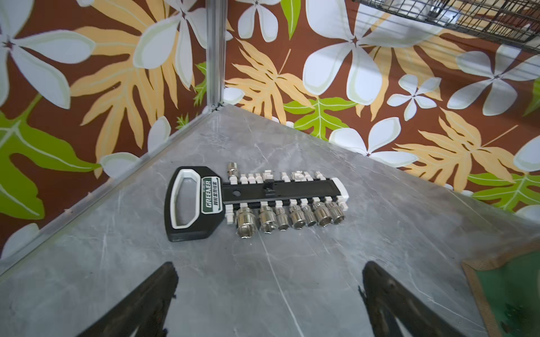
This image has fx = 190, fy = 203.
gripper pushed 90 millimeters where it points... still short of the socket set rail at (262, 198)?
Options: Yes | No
Yes

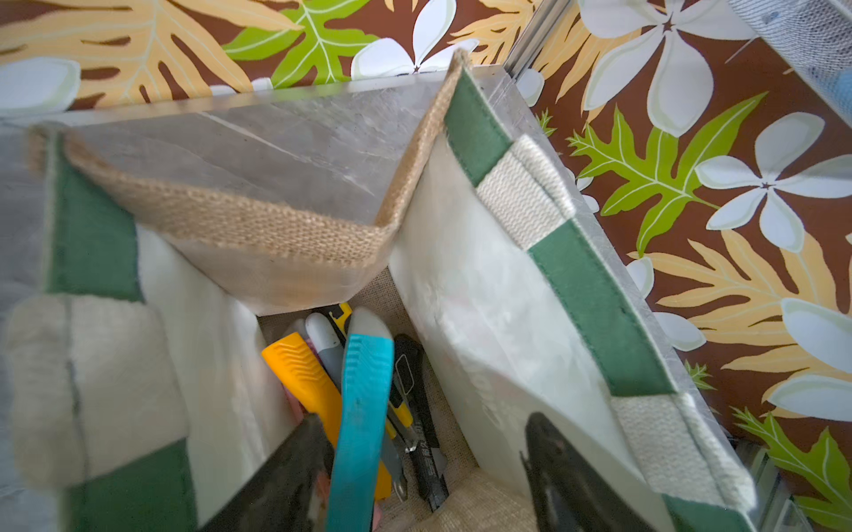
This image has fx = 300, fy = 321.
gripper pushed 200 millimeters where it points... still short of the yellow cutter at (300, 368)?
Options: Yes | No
No

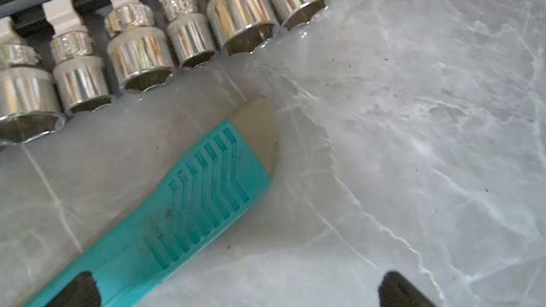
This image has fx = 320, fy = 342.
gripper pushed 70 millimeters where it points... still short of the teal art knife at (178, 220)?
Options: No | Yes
No

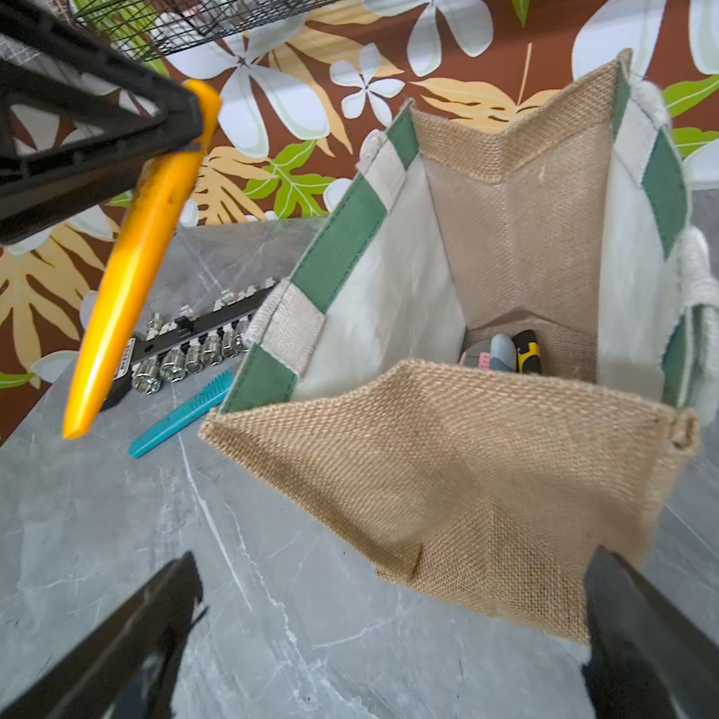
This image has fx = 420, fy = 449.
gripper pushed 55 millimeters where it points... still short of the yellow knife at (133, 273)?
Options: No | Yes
Yes

